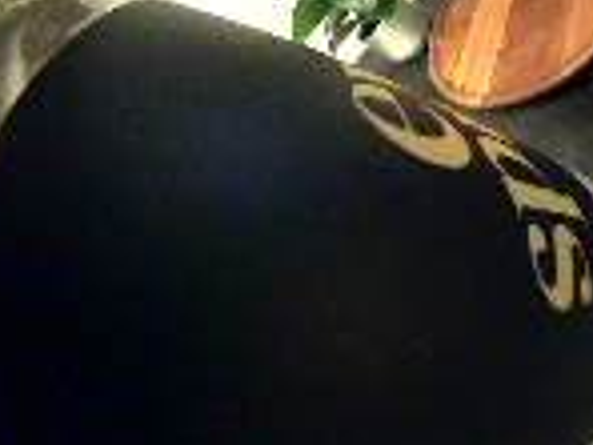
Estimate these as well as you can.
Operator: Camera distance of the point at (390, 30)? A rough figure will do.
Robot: Estimated at 361 mm.
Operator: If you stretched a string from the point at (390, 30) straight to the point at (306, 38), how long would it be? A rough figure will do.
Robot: They're about 120 mm apart.
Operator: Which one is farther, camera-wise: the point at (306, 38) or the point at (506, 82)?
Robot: Looks like the point at (306, 38).
